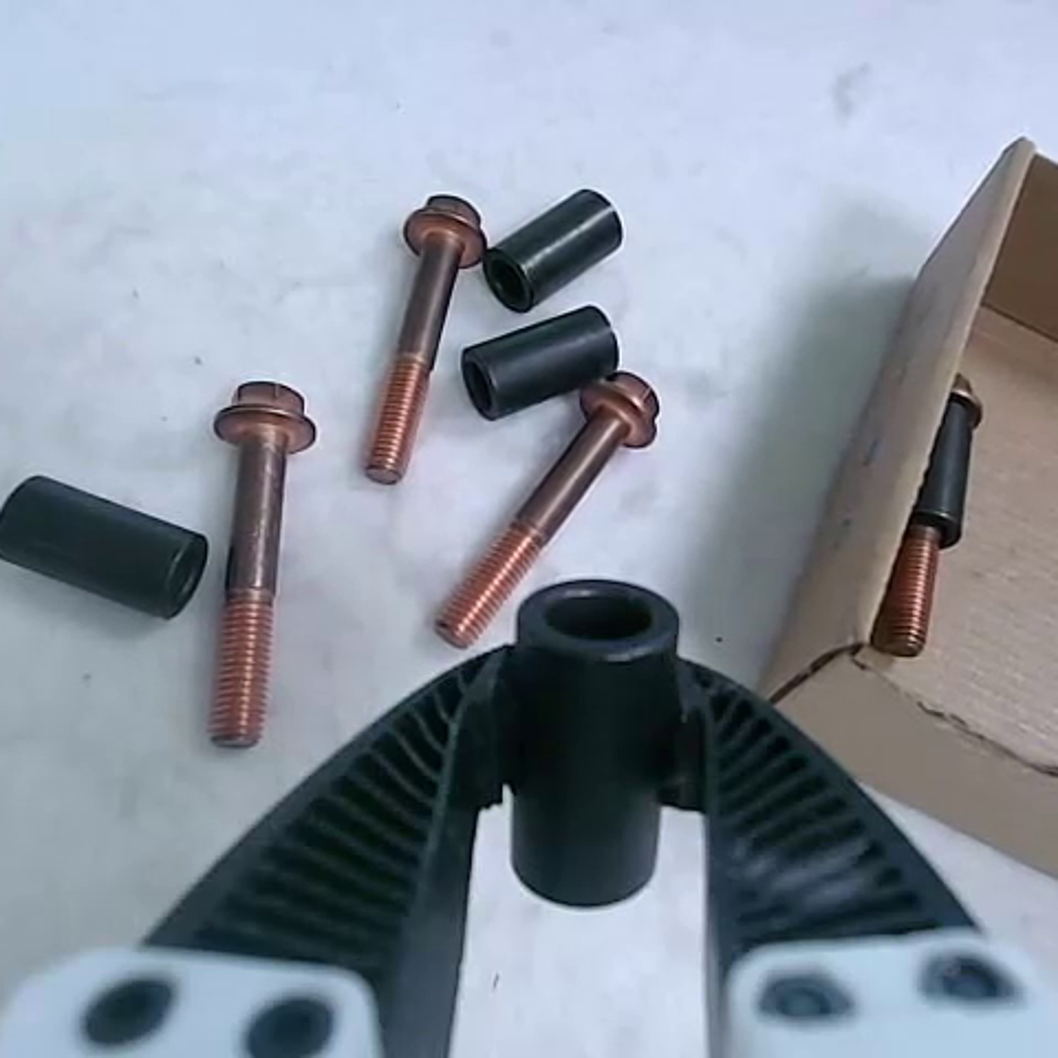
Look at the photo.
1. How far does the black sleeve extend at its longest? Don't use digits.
Forty-two millimetres.
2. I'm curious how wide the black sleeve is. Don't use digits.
Twenty-one millimetres.
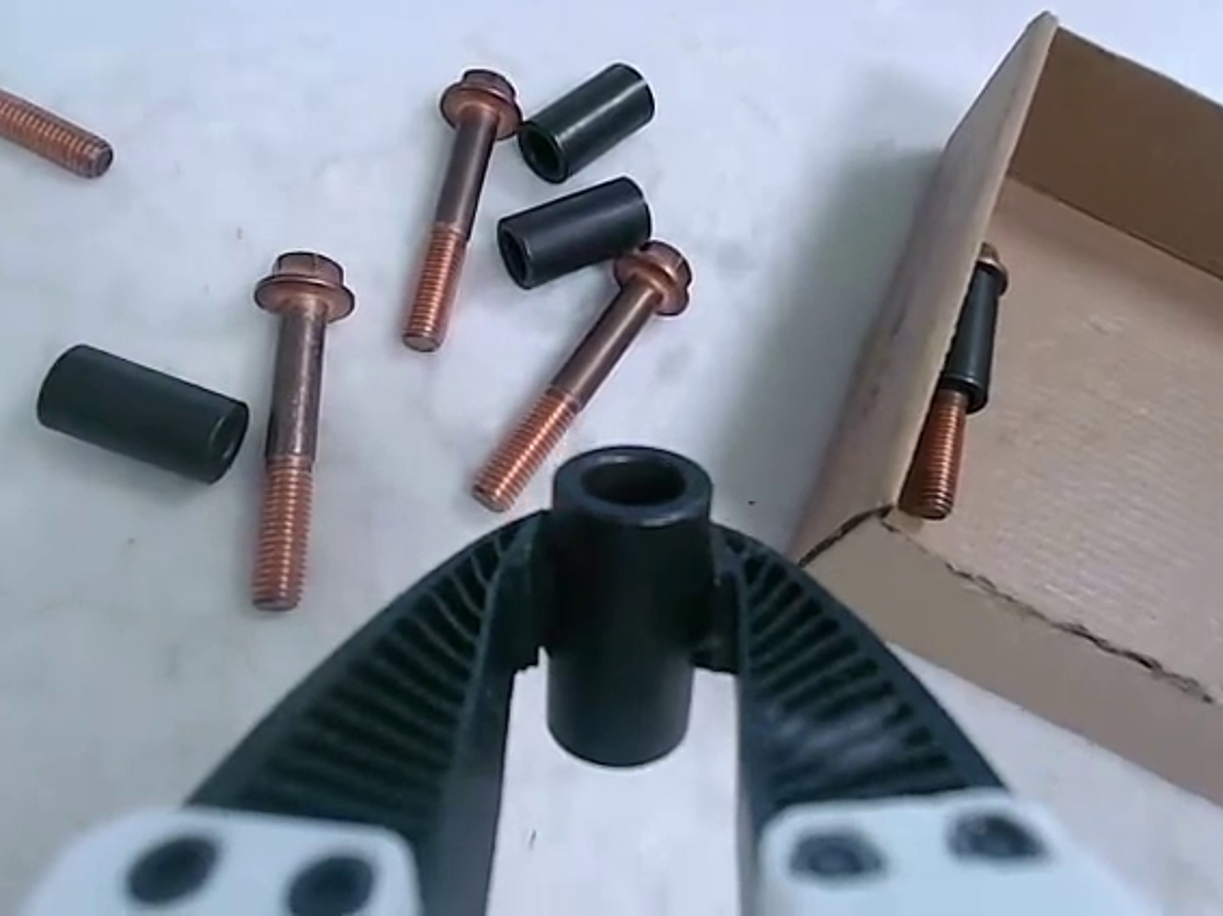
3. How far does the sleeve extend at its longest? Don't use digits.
Forty-two millimetres.
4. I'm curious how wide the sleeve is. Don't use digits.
Twenty-one millimetres.
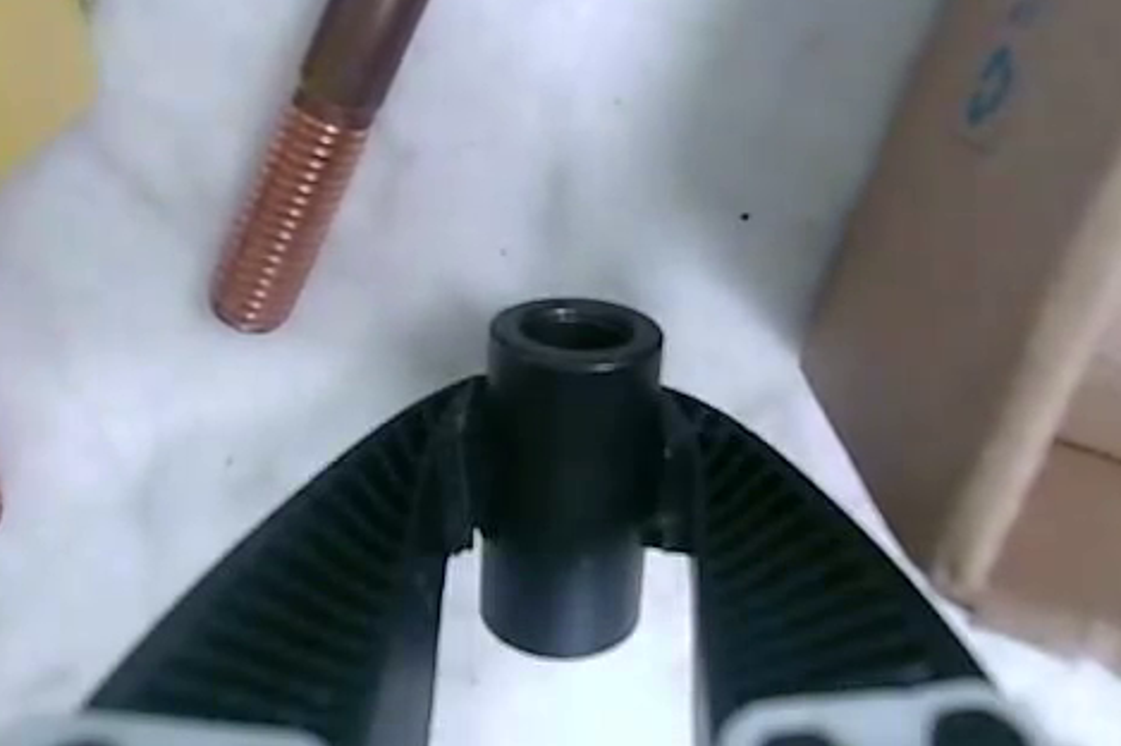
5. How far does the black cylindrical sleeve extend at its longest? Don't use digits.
Forty-one millimetres.
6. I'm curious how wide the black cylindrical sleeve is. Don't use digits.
Nineteen millimetres.
